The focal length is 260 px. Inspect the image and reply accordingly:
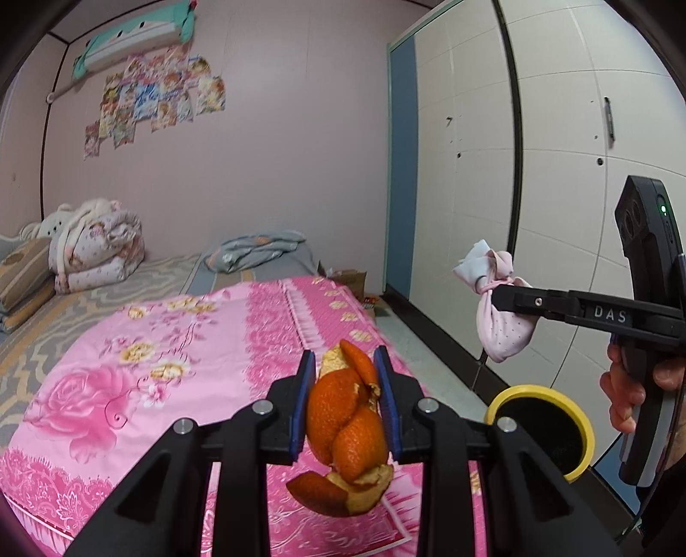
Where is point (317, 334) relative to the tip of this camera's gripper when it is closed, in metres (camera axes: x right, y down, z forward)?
(-0.060, 0.068, 0.494)

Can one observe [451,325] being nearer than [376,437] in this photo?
No

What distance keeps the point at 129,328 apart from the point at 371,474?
0.830 metres

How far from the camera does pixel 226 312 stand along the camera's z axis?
719 mm

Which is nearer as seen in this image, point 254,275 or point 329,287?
point 329,287

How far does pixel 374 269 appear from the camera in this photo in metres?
2.053

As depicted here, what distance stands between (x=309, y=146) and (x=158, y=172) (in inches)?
42.60

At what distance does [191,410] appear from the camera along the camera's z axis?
1.213 ft

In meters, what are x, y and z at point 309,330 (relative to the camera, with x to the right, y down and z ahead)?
(-0.082, 0.094, 0.642)

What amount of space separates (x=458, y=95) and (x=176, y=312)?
4.999 ft

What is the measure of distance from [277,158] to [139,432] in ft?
5.566

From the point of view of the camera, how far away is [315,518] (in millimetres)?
213

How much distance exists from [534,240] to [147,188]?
2207 mm

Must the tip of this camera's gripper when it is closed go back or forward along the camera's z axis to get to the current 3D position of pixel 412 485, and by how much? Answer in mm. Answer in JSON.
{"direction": "forward", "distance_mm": 128}

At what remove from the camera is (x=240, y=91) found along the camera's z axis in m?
1.290

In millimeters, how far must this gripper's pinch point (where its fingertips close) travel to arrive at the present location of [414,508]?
253

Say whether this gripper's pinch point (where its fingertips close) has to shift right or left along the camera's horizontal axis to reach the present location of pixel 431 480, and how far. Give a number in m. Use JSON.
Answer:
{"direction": "right", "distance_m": 0.021}

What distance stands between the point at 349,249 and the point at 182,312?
4.580 ft

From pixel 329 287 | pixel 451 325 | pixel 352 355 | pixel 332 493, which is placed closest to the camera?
pixel 332 493

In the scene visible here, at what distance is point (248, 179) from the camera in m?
1.564

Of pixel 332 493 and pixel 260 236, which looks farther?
pixel 260 236

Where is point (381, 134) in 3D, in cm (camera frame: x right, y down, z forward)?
(28.4, -115.0, 166.8)

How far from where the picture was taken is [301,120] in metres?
1.494

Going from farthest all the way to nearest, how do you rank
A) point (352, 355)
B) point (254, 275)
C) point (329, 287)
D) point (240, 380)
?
point (254, 275), point (329, 287), point (240, 380), point (352, 355)

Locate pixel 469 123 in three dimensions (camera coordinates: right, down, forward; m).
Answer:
(0.588, -0.785, 0.940)

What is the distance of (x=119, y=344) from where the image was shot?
1.659 ft

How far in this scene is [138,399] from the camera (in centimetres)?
36.0
